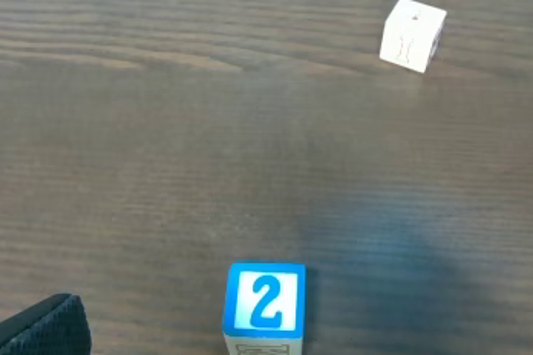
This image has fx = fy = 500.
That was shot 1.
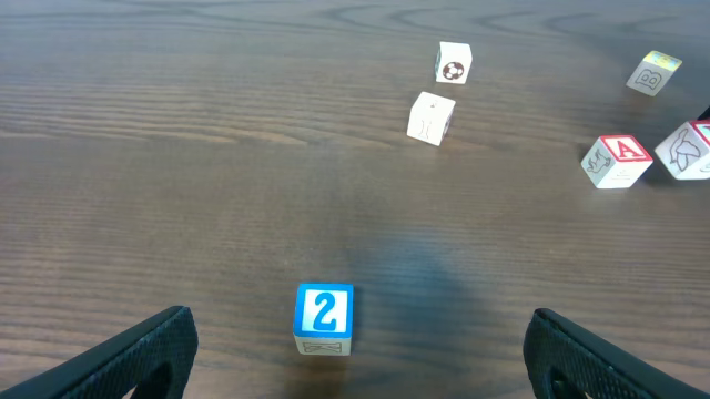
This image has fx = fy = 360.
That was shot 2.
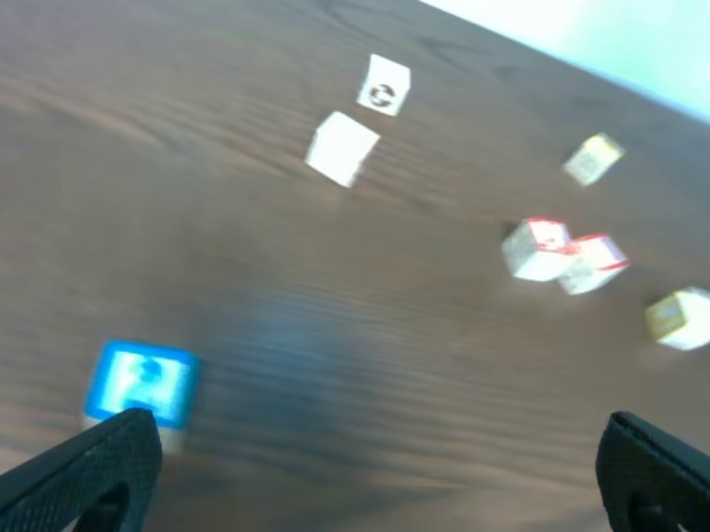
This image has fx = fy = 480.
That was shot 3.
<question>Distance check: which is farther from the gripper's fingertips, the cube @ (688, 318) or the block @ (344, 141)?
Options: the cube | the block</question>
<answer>the cube</answer>
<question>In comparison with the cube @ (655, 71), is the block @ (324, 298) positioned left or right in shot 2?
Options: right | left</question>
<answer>left</answer>
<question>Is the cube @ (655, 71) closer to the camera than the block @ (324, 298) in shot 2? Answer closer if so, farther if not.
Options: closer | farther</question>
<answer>farther</answer>
